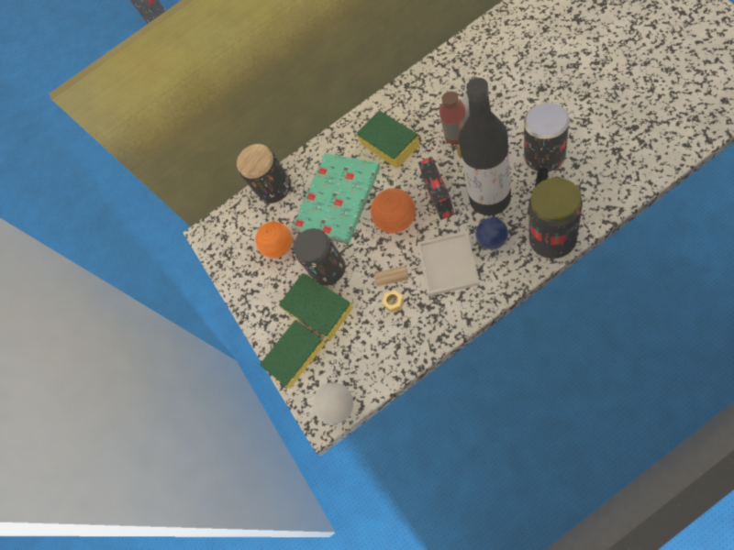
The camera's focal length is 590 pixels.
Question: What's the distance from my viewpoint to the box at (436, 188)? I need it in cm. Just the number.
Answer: 103.8

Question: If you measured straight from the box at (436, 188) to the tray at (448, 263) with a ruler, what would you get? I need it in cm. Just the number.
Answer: 13.5

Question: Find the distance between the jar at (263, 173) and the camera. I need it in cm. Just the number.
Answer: 110.7

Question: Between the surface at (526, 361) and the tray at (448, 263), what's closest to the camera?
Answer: tray at (448, 263)

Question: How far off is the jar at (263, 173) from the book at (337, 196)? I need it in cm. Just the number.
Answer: 14.7

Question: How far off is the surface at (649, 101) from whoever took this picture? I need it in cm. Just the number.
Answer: 107.6

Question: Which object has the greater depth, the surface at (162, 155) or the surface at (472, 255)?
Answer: surface at (162, 155)

